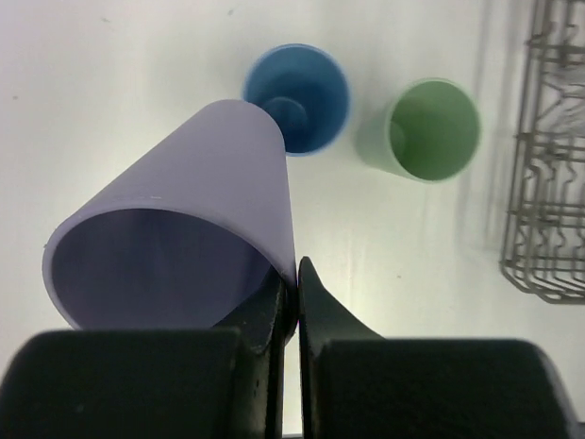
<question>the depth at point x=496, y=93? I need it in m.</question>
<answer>0.442 meters</answer>
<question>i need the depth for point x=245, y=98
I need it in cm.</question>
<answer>28.6 centimeters</answer>
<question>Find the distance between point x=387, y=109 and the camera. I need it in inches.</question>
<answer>12.1 inches</answer>
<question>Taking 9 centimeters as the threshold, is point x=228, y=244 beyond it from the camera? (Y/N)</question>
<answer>Y</answer>
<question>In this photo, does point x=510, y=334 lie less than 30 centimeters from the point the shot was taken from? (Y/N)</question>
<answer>N</answer>
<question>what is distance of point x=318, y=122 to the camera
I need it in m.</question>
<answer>0.371 meters</answer>
